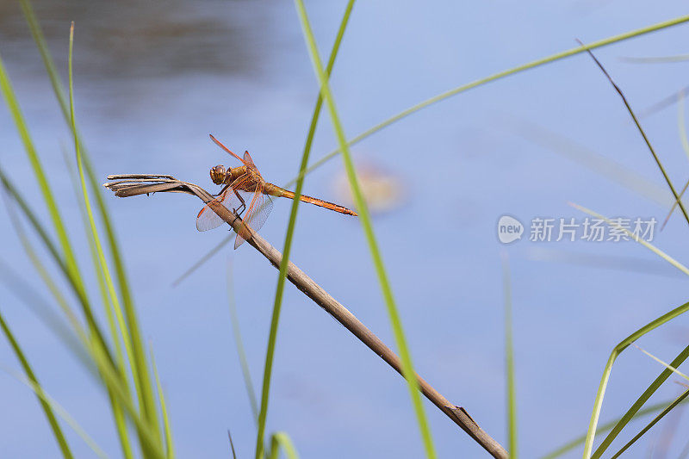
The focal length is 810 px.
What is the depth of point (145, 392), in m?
0.269
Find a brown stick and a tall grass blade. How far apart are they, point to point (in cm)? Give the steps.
Brown stick: pixel (310, 292), depth ≈ 28.6 cm
Tall grass blade: pixel (106, 220), depth ≈ 23.9 cm
Offset across the image ≈ 6.4 cm
Depth offset = 28.6 − 23.9 = 4.7 cm
Total distance = √(offset across the image² + depth offset²) = √(6.4² + 4.7²) = 7.9 cm
